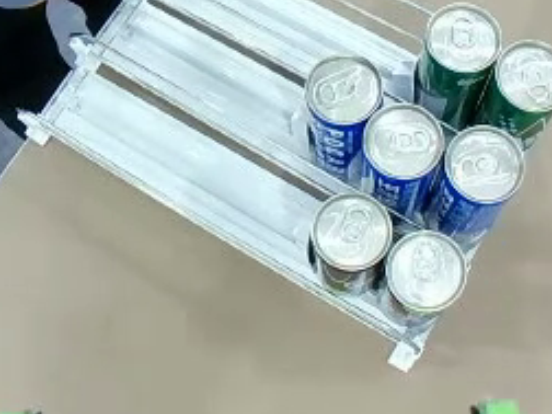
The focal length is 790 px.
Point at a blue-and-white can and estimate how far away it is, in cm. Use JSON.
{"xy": [483, 169], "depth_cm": 48.3}
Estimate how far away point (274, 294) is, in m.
0.620
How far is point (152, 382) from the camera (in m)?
0.609
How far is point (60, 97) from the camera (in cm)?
67.3
